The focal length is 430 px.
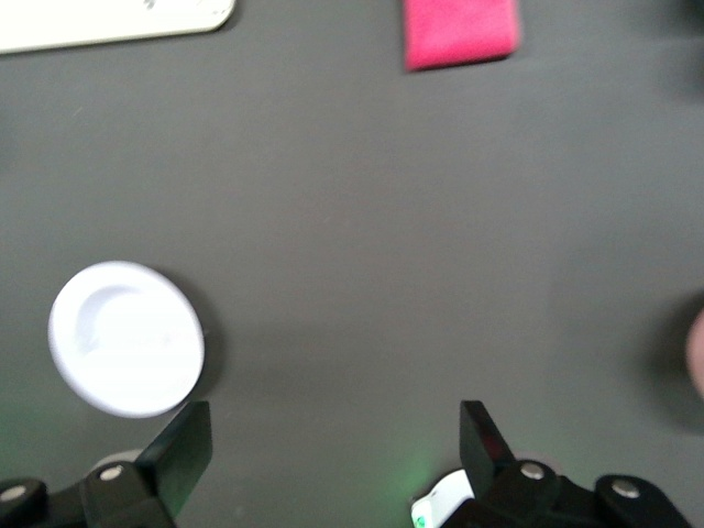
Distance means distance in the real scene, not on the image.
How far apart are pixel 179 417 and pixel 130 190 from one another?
0.52 metres

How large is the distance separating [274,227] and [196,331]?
0.577 ft

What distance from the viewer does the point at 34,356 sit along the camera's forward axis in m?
0.65

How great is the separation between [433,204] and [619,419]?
1.244 feet

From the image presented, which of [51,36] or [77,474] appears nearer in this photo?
[51,36]

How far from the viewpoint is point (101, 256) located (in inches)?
23.44

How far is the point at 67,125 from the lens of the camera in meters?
0.56

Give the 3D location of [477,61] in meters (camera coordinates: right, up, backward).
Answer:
(0.141, 0.234, -0.484)

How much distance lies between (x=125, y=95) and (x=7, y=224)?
0.27 m

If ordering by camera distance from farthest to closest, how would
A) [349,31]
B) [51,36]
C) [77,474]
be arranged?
[77,474] > [51,36] > [349,31]

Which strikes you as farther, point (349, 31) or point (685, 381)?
point (685, 381)

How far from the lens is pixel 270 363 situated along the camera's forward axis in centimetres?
60.2

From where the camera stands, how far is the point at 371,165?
525 mm

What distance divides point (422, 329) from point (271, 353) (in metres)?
0.21

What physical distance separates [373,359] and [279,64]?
0.39 metres

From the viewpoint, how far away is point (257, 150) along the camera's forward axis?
0.54 metres

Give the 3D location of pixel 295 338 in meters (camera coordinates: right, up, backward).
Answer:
(-0.083, -0.100, -0.588)

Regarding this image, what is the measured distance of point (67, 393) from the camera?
653mm

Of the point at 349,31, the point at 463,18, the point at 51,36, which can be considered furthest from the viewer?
the point at 51,36

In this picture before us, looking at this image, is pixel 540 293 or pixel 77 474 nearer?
pixel 540 293

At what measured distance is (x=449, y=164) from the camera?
0.51 meters

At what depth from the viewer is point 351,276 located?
560mm

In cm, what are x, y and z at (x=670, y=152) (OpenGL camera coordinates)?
(36.2, 13.0, -48.4)
